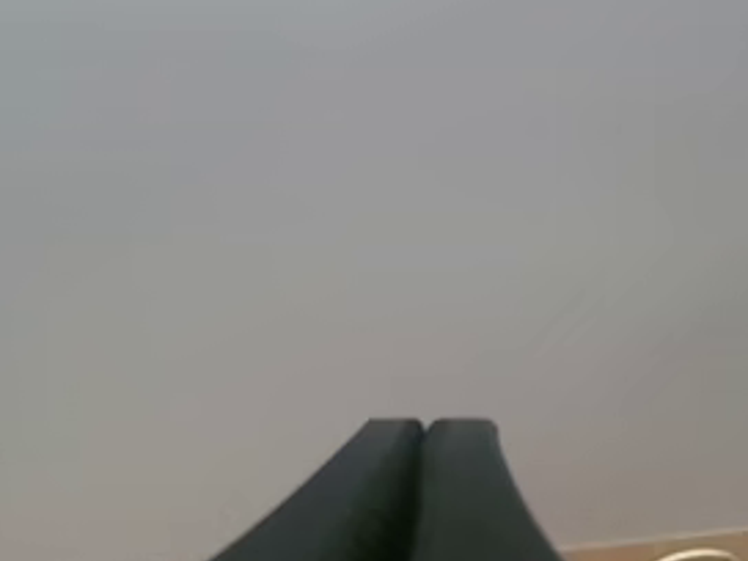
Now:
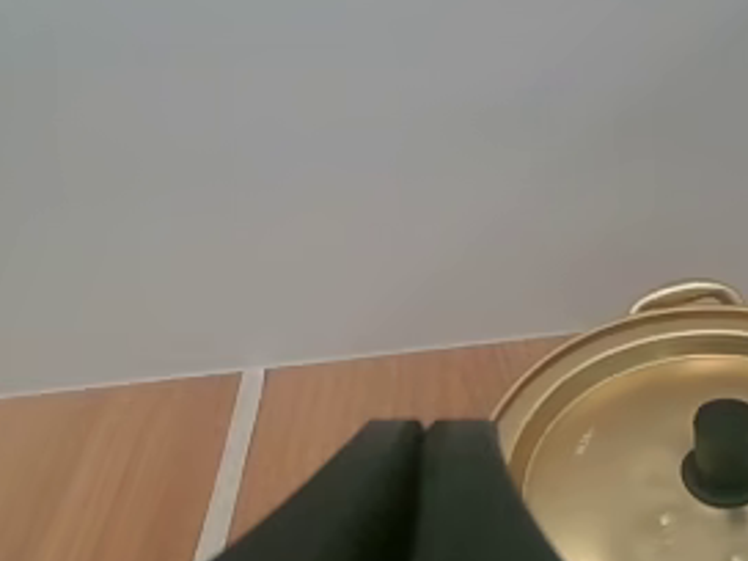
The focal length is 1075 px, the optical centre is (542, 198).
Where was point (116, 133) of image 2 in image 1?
[149, 368]
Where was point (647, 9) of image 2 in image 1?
[659, 266]
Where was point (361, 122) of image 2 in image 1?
[383, 361]
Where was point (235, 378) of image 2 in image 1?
out of view
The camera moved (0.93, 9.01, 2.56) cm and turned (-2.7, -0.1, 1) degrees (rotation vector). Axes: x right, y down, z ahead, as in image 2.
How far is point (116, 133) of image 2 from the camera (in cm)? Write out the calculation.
Same point in image 1: (149, 368)
Lens distortion: small
With the camera's turn undone = (149, 368) rotated by (2.7, 0.1, -1) degrees = (156, 323)
Parallax in y = 323 - 133 = 190 px
Pixels from centre = 323 - 198 = 125 px
Depth = (focal length * move down - pixels from centre * move ahead) / parallax = (1075 * 9.01 - 125 * 2.56) / 190 = (9685.75 - 320) / 190 = 9365.75 / 190 = 49.3 cm
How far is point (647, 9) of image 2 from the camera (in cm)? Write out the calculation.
Same point in image 1: (659, 266)
Lens distortion: small
With the camera's turn undone = (659, 266) rotated by (2.7, 0.1, -1) degrees = (661, 213)
Parallax in y = 213 - 9 = 204 px
Pixels from centre = 213 - 198 = 15 px
Depth = (focal length * move down - pixels from centre * move ahead) / parallax = (1075 * 9.01 - 15 * 2.56) / 204 = (9685.75 - 38.4) / 204 = 9647.35 / 204 = 47.3 cm
